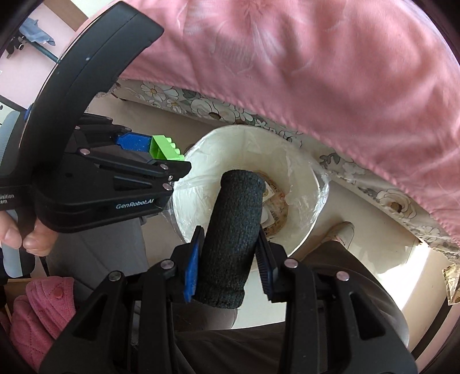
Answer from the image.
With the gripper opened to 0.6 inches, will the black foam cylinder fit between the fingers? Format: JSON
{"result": false}
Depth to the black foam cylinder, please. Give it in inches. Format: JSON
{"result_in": 3.6}
